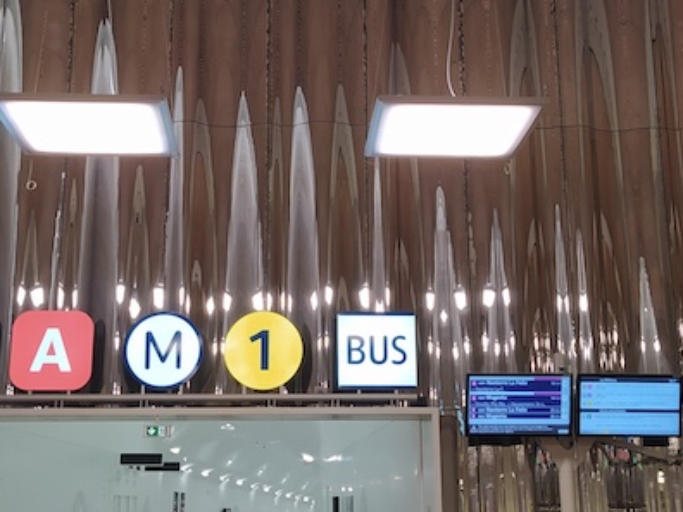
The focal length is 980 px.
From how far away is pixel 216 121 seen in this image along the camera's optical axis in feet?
27.7

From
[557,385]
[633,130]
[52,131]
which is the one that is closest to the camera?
[52,131]

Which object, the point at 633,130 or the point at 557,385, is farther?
the point at 633,130

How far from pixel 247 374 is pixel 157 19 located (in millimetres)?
3329

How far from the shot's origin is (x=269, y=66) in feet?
28.4

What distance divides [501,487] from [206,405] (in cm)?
240

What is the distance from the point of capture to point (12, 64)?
8.46 metres

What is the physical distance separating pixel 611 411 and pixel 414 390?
1.48m

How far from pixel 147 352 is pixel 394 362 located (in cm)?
191

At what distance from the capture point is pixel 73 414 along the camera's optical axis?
7296 millimetres

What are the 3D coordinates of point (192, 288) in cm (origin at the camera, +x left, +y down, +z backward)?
(123, 27, -800)

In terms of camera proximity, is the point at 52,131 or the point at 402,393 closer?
the point at 52,131

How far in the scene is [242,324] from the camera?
299 inches

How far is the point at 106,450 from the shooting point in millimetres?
14842

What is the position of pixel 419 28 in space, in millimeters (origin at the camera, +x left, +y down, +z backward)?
(-702, -2047, -8781)

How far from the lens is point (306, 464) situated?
2236 cm

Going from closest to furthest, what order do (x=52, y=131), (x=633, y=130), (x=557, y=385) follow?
(x=52, y=131)
(x=557, y=385)
(x=633, y=130)

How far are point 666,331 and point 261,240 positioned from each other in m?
3.44

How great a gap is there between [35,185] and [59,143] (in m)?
2.18

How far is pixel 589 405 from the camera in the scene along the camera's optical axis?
7256 millimetres

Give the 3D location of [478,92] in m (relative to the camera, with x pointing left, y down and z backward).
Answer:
(-1.20, -1.44, -8.61)

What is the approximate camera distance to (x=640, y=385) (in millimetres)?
7301
